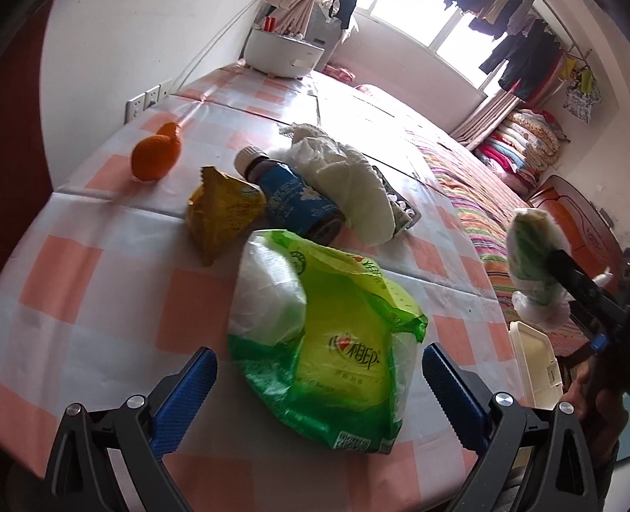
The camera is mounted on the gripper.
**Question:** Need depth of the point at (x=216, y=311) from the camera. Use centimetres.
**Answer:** 14.5 centimetres or so.

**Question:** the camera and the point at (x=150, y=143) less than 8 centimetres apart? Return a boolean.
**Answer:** false

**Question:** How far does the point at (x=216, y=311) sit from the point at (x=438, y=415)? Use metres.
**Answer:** That's roughly 0.184 metres.

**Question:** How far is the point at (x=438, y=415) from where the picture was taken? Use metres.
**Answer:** About 0.158 metres from the camera.

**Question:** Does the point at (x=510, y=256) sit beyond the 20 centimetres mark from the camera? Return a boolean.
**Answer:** false

